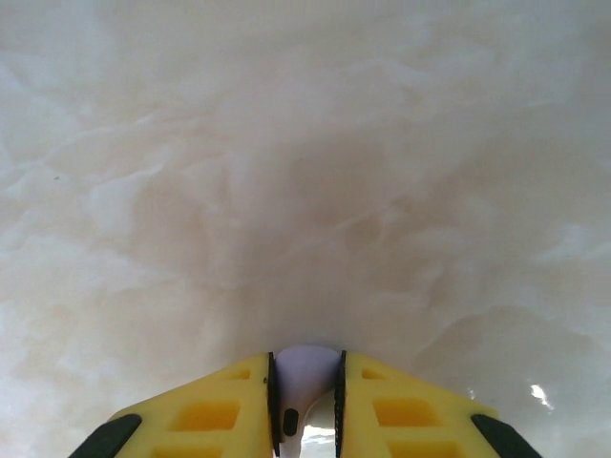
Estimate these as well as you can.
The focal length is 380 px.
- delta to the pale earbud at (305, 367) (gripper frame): Left 0.1 cm, up 0.6 cm, back 0.3 cm
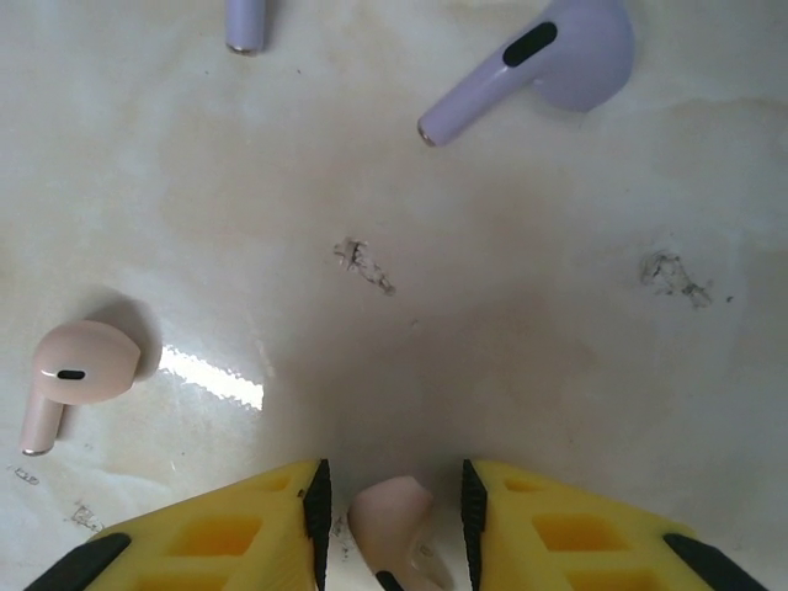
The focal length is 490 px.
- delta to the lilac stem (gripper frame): Left 2.3 cm, up 7.8 cm, forward 1.7 cm
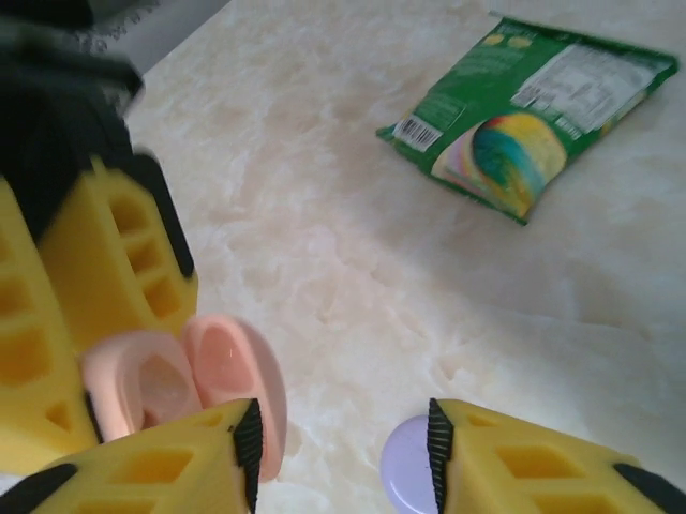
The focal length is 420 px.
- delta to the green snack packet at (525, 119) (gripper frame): Right 11.5 cm, up 3.8 cm, forward 20.7 cm
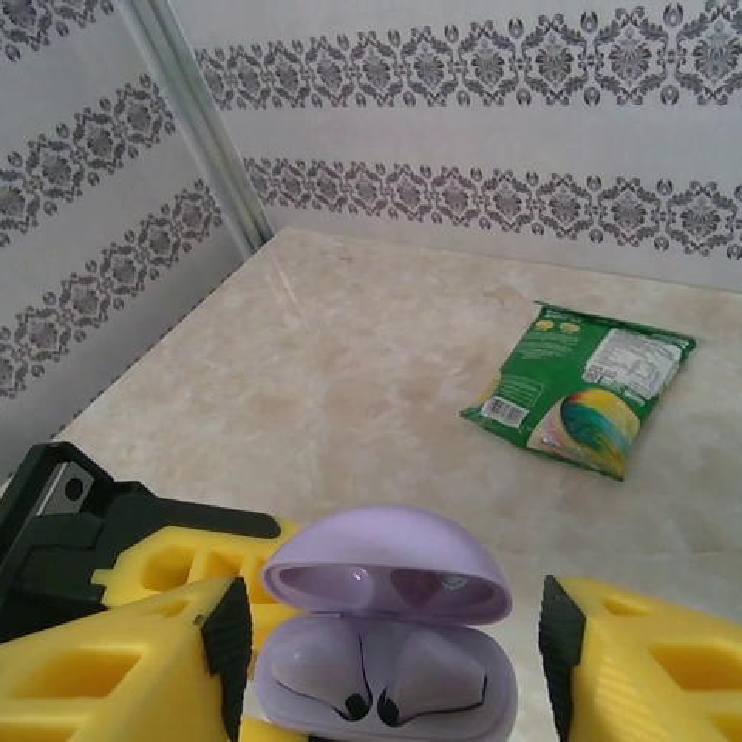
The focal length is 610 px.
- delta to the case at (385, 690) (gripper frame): Left 0.2 cm, down 2.4 cm, forward 0.3 cm
